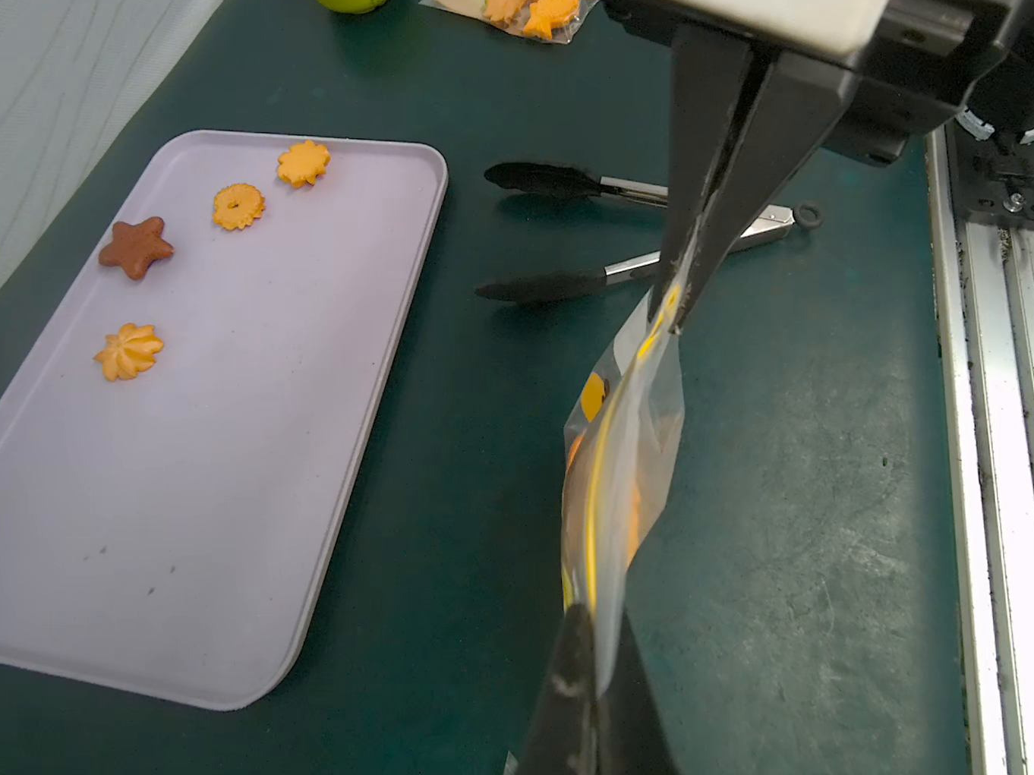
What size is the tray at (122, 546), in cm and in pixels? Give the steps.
True size ~ 39.1 cm
Opposite edges: (75, 678), (246, 133)
Size in pixels = sqrt((246 - 75)**2 + (678 - 133)**2) = 571 px
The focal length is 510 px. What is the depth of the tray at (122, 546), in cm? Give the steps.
Depth = focal length * true size / size in pixels = 510 * 39.1 / 571 = 34.9 cm
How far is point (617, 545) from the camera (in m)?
0.094
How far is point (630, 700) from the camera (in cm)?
7.0
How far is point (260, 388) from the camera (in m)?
0.356
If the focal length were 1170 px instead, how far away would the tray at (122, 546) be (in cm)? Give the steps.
Depth = focal length * true size / size in pixels = 1170 * 39.1 / 571 = 80.1 cm
